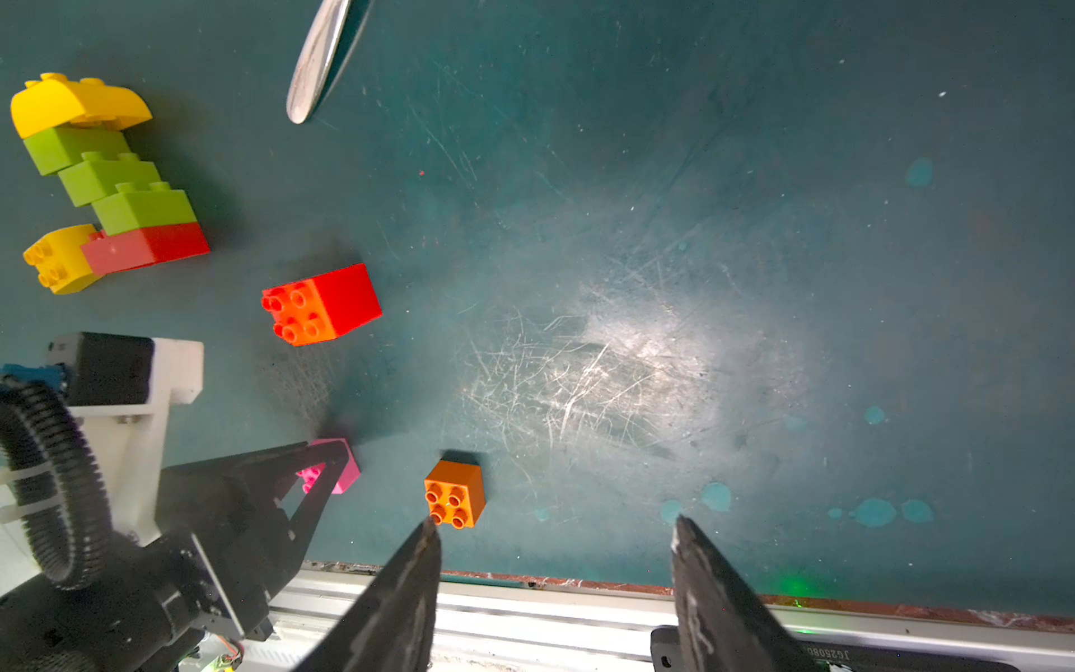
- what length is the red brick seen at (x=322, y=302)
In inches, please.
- About 2.3 in.
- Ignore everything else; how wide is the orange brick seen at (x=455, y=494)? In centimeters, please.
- Maybe 3.9 cm.
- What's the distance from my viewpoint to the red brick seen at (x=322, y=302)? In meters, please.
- I'd estimate 0.207 m.
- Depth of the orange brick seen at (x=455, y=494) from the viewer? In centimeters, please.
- About 23.9 cm.
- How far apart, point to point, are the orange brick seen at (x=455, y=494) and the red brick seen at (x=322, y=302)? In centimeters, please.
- Roughly 13.3 cm.
